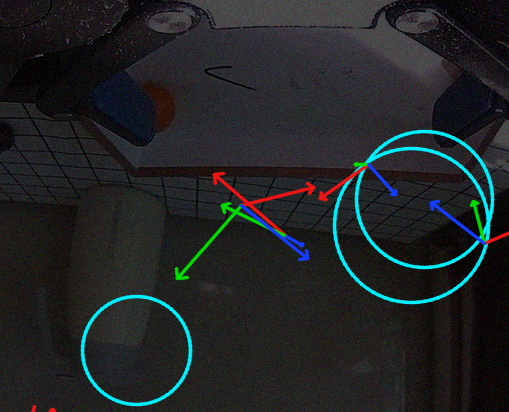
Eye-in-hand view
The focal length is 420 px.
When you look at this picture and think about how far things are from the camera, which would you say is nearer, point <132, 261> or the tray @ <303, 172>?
The tray @ <303, 172>
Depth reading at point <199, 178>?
Roughly 0.534 metres
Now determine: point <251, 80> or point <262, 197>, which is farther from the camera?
Point <262, 197>
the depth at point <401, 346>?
Roughly 0.691 metres
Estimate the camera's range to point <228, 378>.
Roughly 0.635 metres
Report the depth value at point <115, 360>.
Roughly 0.506 metres
